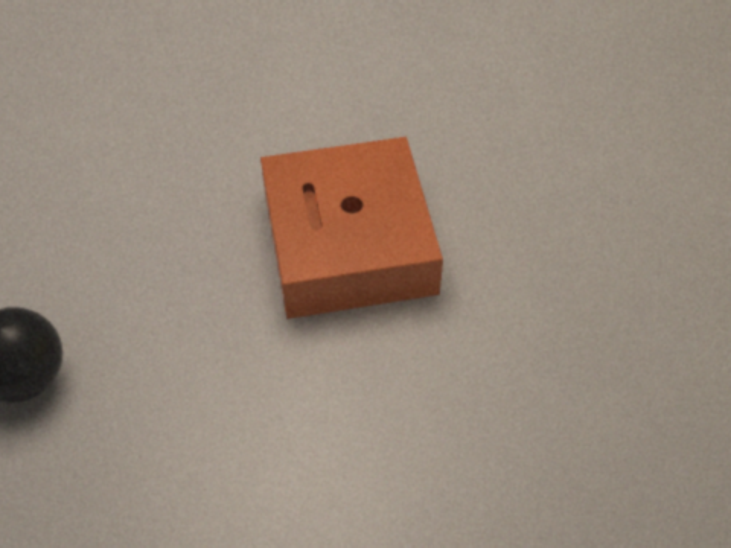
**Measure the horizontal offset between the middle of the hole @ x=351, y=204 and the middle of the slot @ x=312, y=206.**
About 1.8 cm.

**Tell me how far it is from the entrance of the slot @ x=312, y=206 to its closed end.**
About 0.6 cm.

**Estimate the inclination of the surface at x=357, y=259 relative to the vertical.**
About 90 degrees.

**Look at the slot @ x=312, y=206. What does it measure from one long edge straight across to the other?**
About 0.6 cm.

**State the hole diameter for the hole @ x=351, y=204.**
About 1.0 cm.

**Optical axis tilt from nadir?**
About 36 degrees.

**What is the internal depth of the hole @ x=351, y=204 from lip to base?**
About 1.0 cm.

